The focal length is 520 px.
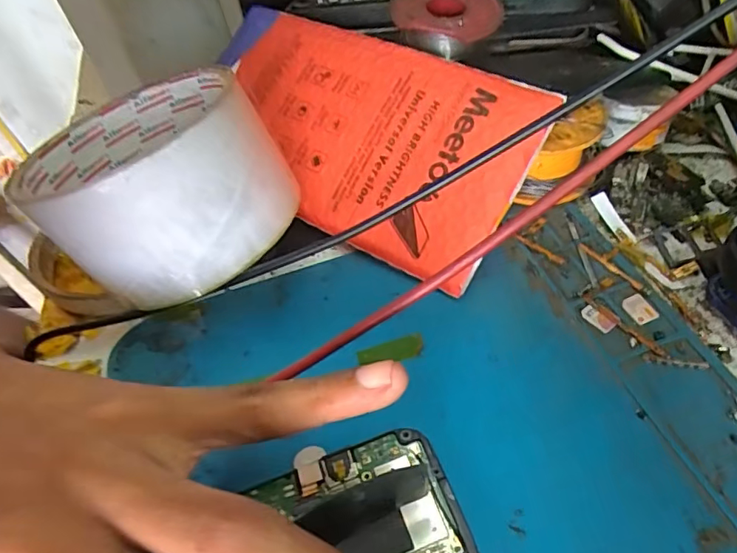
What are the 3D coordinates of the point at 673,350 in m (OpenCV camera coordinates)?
(0.104, 0.025, 0.166)

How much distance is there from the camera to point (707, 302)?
7.00 inches

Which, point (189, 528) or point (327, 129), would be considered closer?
point (189, 528)

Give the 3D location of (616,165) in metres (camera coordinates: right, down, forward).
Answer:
(0.111, -0.049, 0.225)

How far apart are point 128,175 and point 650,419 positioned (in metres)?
0.173

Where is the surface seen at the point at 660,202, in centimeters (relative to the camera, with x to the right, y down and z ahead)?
(12.7, -3.2, 21.6)

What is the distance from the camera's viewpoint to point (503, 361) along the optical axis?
0.580 feet

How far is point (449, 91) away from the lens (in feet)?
0.707

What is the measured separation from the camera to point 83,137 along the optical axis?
0.740 ft

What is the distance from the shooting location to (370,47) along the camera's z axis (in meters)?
0.247

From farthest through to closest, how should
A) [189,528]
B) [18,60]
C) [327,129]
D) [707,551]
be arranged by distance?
[18,60] > [327,129] > [707,551] > [189,528]

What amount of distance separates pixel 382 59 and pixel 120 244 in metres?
0.135

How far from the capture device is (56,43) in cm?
122.1

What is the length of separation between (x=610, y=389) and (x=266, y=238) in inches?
5.08

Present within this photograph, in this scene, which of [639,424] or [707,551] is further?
[639,424]

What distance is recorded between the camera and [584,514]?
138mm

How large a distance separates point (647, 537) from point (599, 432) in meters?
0.032

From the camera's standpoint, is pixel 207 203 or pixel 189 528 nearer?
pixel 189 528

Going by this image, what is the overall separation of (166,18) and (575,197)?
0.221 m

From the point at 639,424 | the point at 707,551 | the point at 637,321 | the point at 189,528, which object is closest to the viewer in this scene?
the point at 189,528

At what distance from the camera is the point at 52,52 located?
123.9 centimetres

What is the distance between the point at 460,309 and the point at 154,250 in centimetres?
10.5

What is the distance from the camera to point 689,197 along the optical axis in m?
0.211
